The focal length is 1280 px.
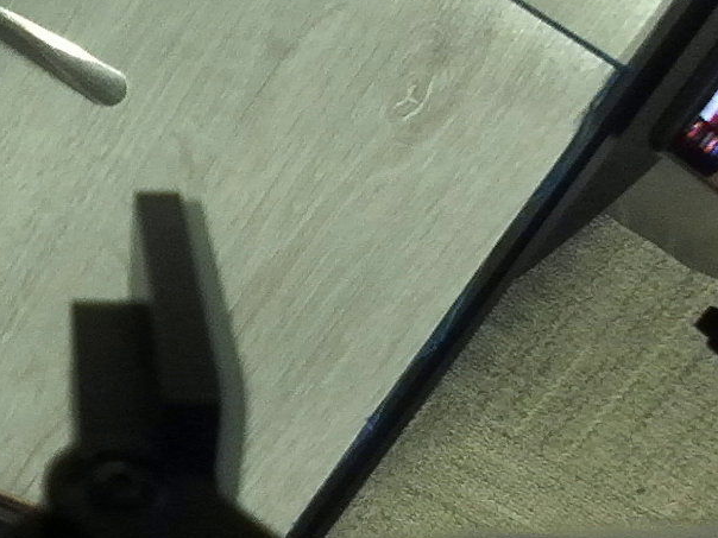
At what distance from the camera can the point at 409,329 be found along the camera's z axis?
609 millimetres

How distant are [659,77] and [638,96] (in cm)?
1.1

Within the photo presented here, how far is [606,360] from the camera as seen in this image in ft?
5.57

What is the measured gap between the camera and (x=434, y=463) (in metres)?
1.67

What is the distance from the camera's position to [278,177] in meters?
0.55

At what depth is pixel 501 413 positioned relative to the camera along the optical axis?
1.67 metres

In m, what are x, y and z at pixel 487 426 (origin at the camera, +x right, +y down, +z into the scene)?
(0.151, 0.195, 1.675)

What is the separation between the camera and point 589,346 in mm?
1680

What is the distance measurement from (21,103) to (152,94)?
53mm

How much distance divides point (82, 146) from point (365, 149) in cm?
12.3

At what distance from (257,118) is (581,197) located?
0.17 metres

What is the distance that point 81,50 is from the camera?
1.608ft

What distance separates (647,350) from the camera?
1.72 m

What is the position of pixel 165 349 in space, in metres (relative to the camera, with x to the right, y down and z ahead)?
(-0.017, 0.007, 0.115)

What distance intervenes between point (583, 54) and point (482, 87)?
0.152 feet

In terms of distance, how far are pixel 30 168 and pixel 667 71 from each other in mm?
279

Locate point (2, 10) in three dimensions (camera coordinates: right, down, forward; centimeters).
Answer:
(-13.3, -9.9, 47.0)

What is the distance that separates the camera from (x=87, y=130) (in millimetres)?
505
